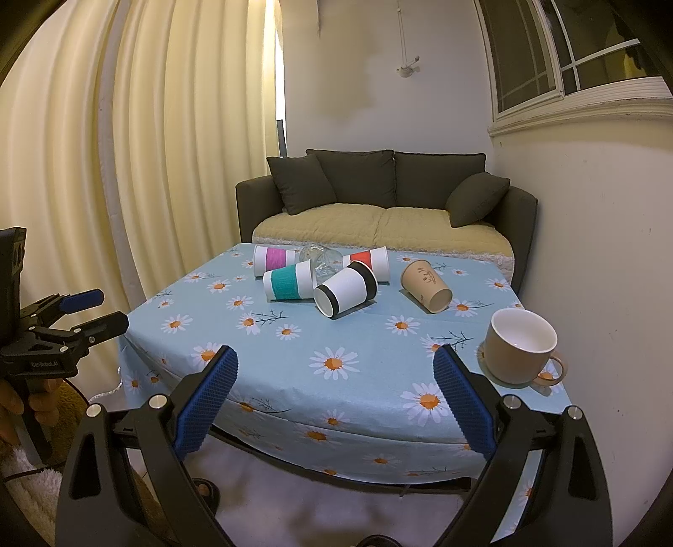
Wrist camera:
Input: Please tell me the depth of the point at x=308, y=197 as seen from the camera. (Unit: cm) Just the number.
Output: 127.4
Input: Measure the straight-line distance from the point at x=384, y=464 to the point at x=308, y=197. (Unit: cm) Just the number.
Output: 121.1
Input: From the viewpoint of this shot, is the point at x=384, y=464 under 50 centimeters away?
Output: yes
